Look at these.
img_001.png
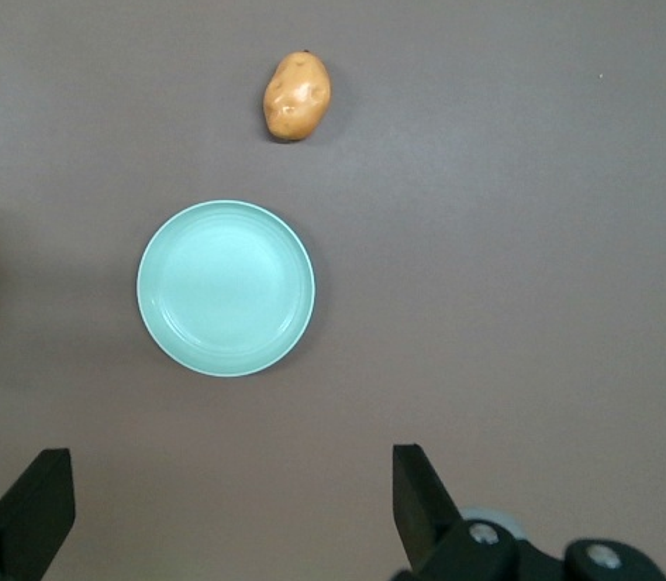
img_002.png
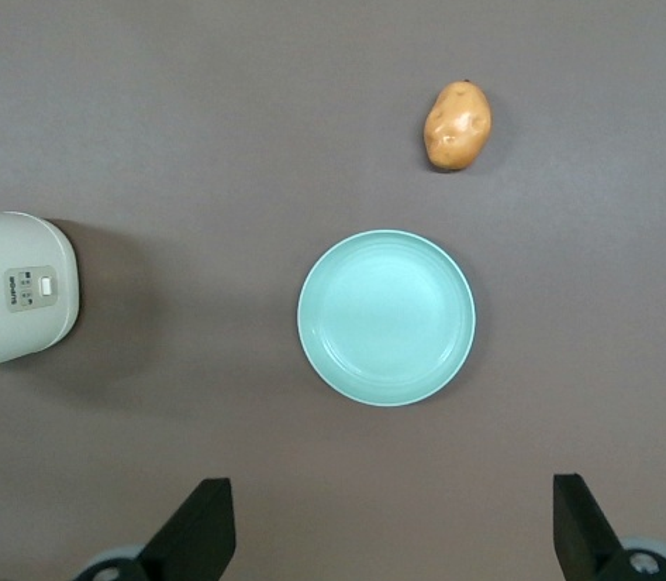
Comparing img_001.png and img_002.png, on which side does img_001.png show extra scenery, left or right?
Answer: right
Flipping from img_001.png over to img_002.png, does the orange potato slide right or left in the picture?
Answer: right
